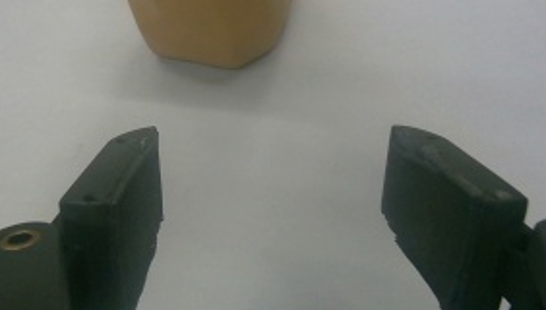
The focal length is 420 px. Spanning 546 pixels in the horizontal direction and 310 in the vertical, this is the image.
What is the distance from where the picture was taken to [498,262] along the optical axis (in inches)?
3.05

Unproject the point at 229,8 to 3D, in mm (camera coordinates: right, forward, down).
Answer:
(-17, 162, -56)

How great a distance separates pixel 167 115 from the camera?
0.608 feet

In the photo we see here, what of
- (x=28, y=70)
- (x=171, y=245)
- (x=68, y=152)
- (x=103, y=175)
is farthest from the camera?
(x=28, y=70)

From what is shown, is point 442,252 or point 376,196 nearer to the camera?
point 442,252

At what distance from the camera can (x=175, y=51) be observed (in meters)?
0.188

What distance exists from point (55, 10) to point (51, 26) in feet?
0.040

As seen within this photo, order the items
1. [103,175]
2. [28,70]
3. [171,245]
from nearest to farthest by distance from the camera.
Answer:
[103,175], [171,245], [28,70]

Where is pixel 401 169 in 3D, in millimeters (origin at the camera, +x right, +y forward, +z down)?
(29, 97, 3)

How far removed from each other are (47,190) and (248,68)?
0.103 m

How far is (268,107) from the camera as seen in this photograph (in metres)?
0.185

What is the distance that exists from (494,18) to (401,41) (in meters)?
0.046

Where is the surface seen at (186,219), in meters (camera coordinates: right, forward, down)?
(-0.033, 0.160, 0.025)

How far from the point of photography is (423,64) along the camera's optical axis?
0.632 ft

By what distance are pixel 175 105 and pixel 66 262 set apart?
12.4cm

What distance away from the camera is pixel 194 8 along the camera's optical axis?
16.0 cm

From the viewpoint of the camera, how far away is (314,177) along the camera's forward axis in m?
0.167

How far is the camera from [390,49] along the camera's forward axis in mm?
198

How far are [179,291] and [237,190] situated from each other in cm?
4.4

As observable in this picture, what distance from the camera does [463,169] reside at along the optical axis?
3.26 inches

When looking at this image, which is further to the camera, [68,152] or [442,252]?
[68,152]

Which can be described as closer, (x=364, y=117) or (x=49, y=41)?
(x=364, y=117)

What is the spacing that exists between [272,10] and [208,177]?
0.245 feet
